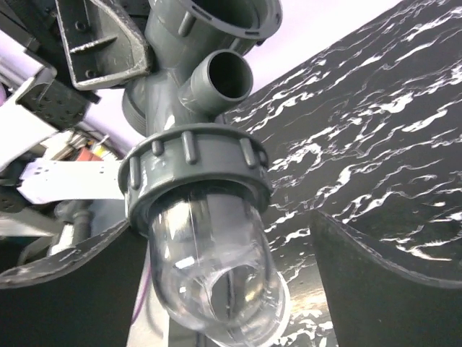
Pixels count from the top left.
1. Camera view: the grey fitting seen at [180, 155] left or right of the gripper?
left
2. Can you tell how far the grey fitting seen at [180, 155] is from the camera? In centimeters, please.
10.3
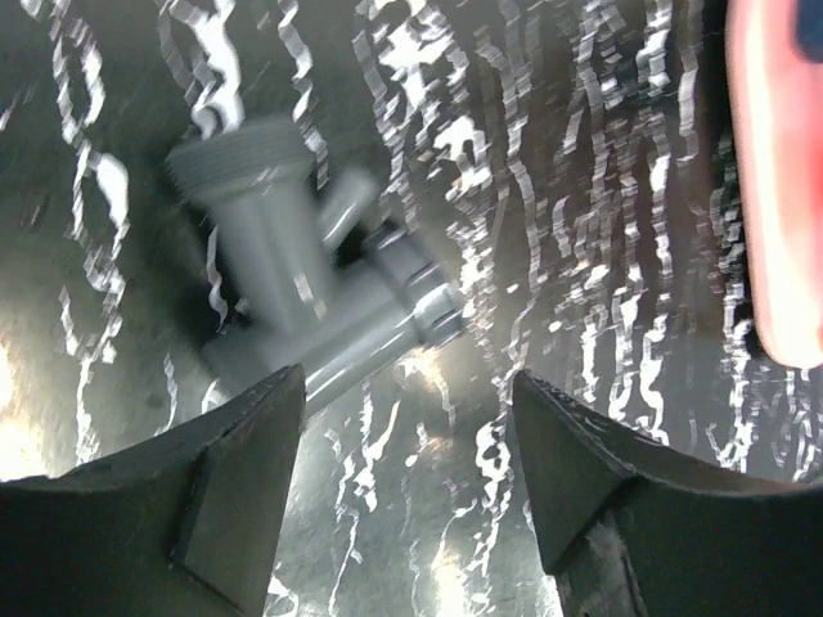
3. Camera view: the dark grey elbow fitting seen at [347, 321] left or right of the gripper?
left
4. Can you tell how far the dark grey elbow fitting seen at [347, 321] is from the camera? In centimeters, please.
21.5
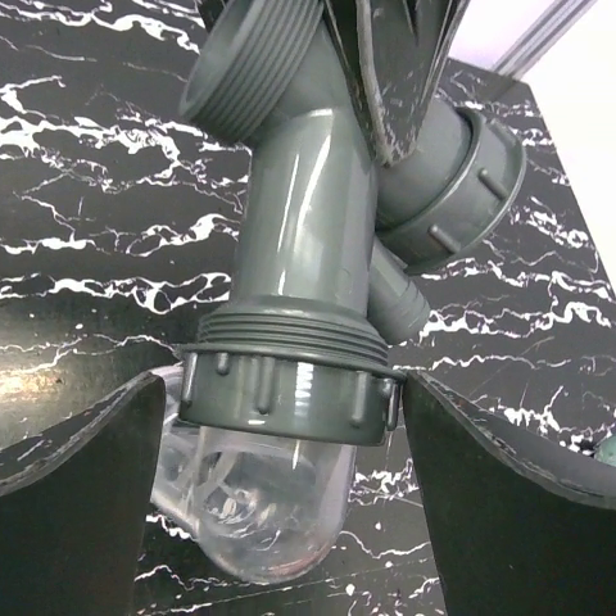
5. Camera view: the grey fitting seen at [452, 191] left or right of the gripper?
right
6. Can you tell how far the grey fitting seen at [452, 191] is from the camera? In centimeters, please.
16.4
